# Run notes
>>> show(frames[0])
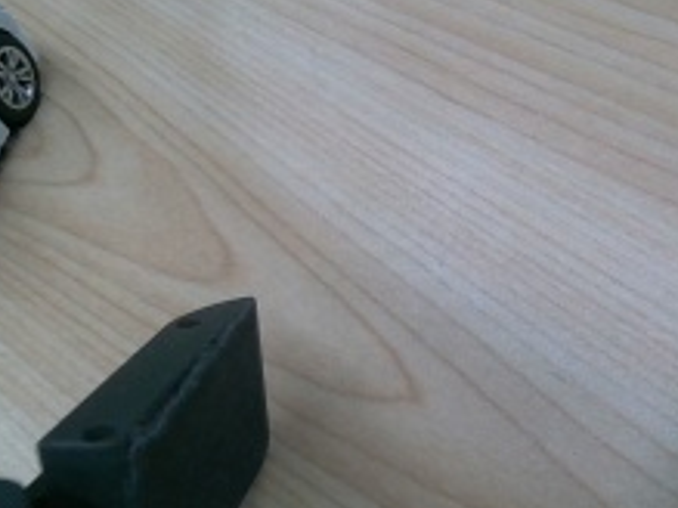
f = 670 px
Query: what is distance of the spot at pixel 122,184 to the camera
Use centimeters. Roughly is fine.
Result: 14 cm
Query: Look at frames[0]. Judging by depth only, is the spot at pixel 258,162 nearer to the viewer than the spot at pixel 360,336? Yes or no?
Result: No
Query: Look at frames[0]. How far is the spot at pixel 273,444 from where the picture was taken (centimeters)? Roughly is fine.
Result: 11 cm
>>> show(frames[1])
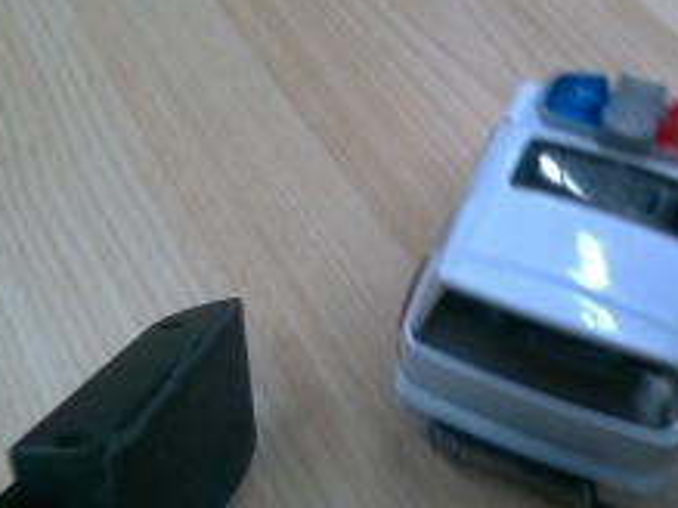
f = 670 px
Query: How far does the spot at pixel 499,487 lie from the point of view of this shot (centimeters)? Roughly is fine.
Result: 9 cm
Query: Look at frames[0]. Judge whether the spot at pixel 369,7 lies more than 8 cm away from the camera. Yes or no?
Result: Yes
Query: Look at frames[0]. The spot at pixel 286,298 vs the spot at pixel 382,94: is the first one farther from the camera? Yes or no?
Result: No
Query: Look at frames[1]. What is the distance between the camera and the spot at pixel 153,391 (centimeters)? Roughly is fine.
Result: 7 cm
